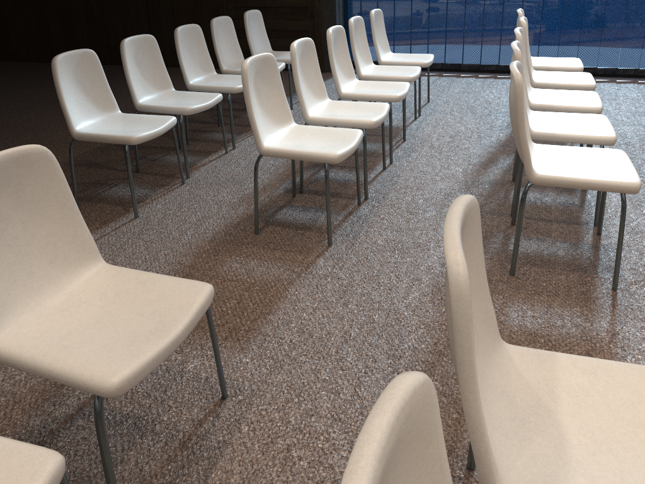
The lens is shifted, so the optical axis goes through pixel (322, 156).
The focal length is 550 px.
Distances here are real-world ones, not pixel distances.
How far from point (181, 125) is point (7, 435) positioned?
216 cm

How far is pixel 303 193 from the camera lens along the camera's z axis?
3403 millimetres

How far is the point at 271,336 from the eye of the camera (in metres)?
2.13

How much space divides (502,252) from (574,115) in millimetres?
1012

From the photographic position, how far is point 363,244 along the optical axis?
9.09ft

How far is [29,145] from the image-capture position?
1569mm

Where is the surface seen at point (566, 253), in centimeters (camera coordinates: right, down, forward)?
(116, 46, 263)

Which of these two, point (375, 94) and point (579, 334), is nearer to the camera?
point (579, 334)

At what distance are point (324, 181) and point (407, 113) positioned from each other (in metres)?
1.74

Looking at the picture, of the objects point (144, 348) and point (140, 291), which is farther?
point (140, 291)

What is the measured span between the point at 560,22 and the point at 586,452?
18.9ft

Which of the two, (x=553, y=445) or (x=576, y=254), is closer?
(x=553, y=445)

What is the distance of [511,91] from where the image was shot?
237 centimetres

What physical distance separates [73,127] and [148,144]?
127 centimetres

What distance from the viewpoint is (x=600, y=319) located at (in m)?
2.15

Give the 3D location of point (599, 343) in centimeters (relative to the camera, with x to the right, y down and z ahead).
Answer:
(102, 69, 202)

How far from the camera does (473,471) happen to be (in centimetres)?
155

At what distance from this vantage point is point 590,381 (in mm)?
1222

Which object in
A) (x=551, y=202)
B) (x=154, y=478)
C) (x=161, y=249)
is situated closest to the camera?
(x=154, y=478)

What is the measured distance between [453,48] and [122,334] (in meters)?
5.70

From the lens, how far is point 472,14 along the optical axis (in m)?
6.28

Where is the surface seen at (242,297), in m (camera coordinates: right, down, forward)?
(-0.35, 0.61, 2.38)

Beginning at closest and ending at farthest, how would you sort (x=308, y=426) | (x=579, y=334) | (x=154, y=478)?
(x=154, y=478) → (x=308, y=426) → (x=579, y=334)
